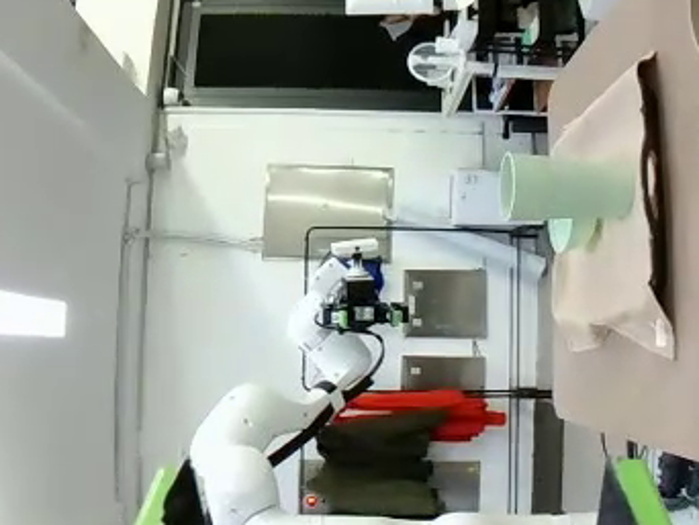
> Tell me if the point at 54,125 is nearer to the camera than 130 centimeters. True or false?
false
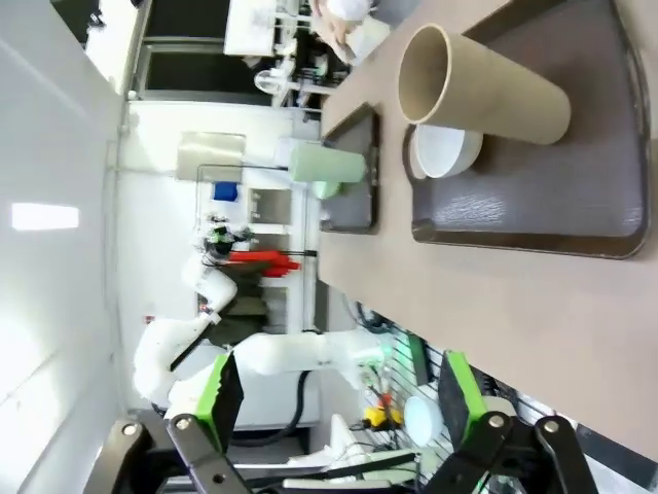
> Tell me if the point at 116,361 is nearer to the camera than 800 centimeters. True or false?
true
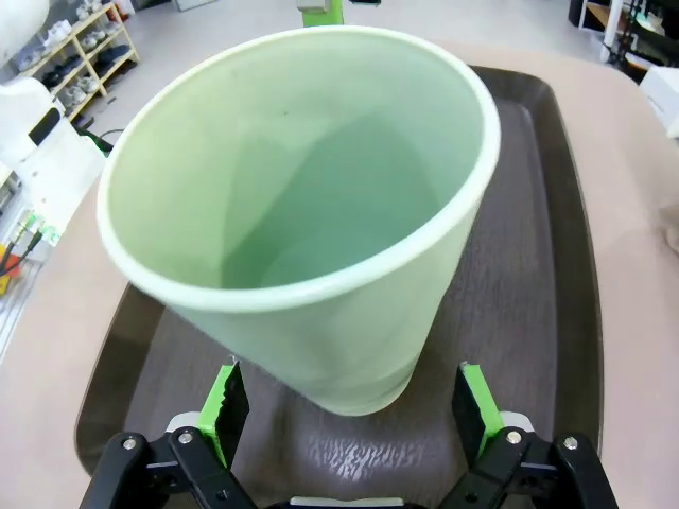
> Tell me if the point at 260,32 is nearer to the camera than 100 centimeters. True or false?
false
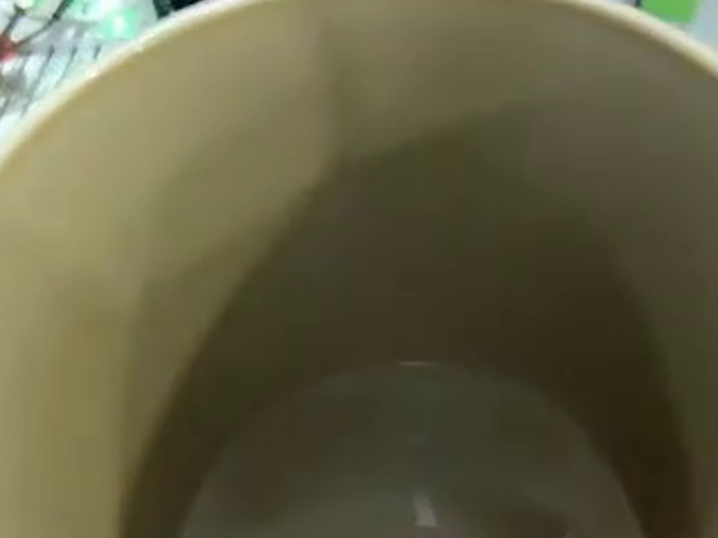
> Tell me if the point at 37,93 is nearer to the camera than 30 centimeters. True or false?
false
